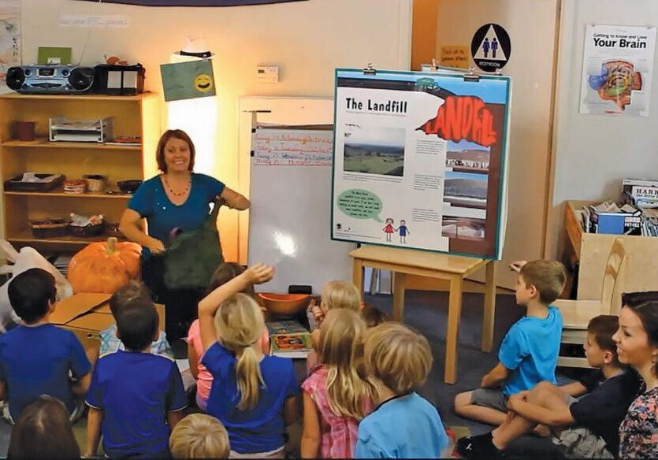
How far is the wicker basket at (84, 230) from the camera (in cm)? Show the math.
Opposite edges: (68, 229), (104, 228)
Physical size: about 23.5 cm
Size in the image = sqrt((104 - 68)^2 + (229 - 228)^2) = 36 px
Focal length: about 890 px
Distance = focal length * physical size / size in the image = 890 * 23.5 / 36 = 581.0 cm
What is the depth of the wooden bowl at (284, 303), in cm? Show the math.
Opposite edges: (257, 297), (310, 298)
Physical size: about 29.6 cm
Size in the image = sqrt((310 - 257)^2 + (298 - 297)^2) = 53 px
Distance = focal length * physical size / size in the image = 890 * 29.6 / 53 = 497.1 cm
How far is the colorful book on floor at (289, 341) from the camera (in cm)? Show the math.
Opposite edges: (269, 339), (311, 339)
Physical size: about 21.6 cm
Size in the image = 311 - 269 = 42 px
Distance = focal length * physical size / size in the image = 890 * 21.6 / 42 = 457.7 cm
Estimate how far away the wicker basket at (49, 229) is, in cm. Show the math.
Opposite edges: (30, 229), (69, 226)
Physical size: about 25.2 cm
Size in the image = sqrt((69 - 30)^2 + (229 - 226)^2) = 39 px
Distance = focal length * physical size / size in the image = 890 * 25.2 / 39 = 575.1 cm
